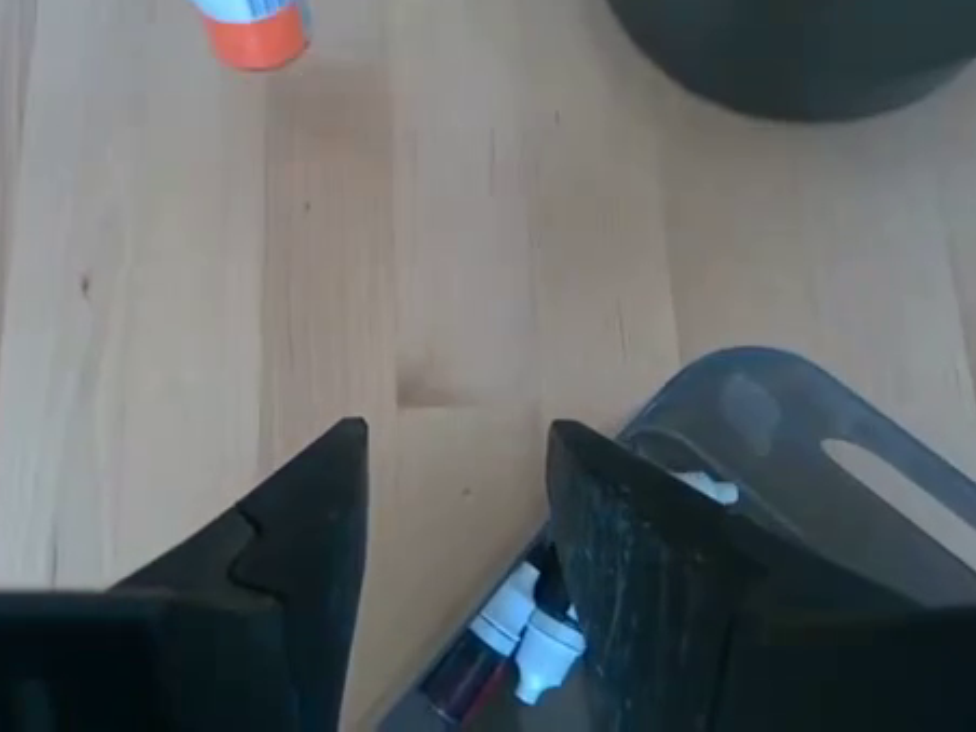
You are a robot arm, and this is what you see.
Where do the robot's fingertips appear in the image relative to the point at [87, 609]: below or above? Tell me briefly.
In the image, the robot's fingertips are above the point at [87, 609].
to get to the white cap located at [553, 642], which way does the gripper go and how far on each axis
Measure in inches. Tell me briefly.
It needs 1.4 inches right, 3.7 inches down and 2.4 inches forward.
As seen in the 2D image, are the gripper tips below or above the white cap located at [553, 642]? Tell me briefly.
The gripper tips appear above the white cap located at [553, 642] in the 2D image.
